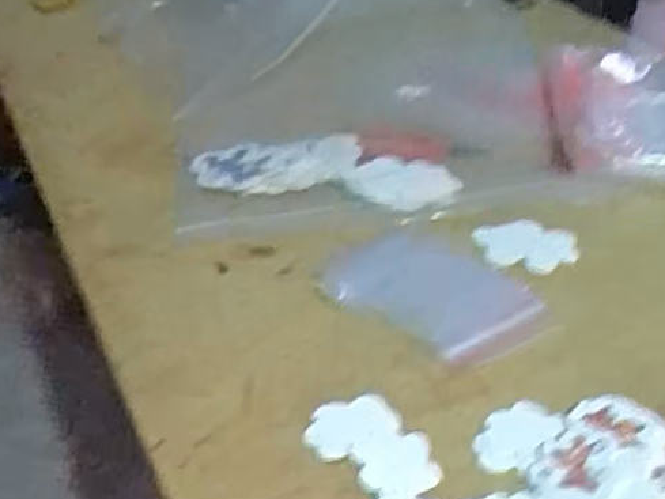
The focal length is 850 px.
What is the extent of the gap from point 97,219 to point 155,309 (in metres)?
0.12

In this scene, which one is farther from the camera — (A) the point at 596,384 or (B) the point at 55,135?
(B) the point at 55,135

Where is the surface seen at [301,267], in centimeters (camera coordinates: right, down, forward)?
(-1.8, 1.0, 50.5)

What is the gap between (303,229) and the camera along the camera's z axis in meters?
0.54

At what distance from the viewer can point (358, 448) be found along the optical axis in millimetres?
378

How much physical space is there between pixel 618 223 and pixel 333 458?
261 millimetres

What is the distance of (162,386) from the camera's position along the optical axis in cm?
42.5

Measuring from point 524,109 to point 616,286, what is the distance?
0.697ft

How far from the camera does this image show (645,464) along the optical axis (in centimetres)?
35.4

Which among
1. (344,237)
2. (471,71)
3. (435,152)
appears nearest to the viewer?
(344,237)

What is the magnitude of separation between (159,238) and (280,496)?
8.82 inches

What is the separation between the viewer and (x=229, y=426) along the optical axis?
400mm

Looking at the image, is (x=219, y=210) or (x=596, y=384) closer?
(x=596, y=384)

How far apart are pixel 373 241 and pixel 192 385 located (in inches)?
6.03

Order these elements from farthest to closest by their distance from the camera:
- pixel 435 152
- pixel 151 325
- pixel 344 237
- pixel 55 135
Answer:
1. pixel 55 135
2. pixel 435 152
3. pixel 344 237
4. pixel 151 325

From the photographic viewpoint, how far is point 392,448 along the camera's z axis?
1.239 ft

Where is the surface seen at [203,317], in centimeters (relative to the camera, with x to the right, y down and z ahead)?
(-6.9, 3.7, 47.1)

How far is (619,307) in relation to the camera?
458 millimetres

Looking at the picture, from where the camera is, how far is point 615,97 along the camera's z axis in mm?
623

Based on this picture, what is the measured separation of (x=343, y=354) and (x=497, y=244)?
13.7 cm

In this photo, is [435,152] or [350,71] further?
[350,71]

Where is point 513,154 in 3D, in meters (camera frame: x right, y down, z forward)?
(0.131, -0.069, 0.613)

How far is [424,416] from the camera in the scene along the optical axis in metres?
0.39
